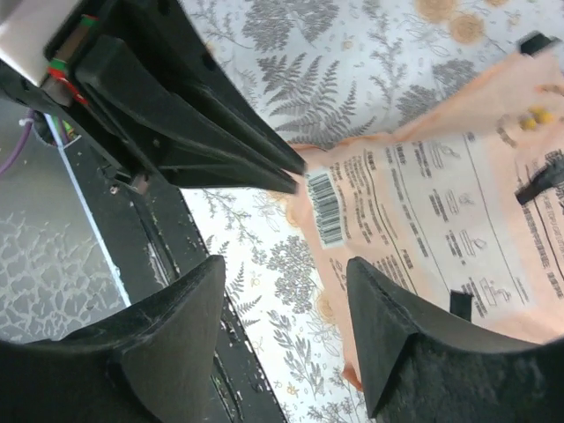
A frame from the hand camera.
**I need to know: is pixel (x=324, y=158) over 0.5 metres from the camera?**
No

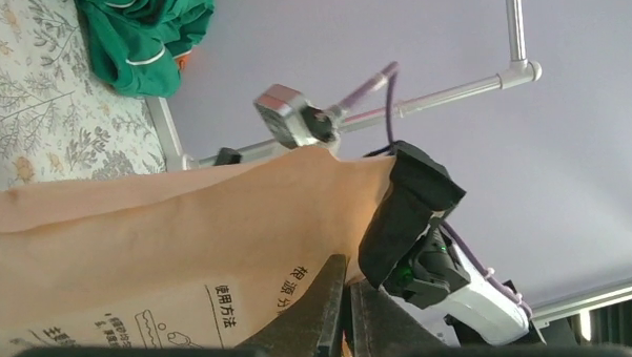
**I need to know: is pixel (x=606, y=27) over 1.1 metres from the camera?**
No

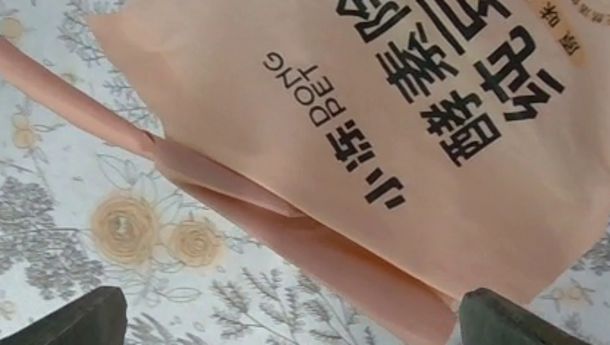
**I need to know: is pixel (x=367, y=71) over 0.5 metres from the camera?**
No

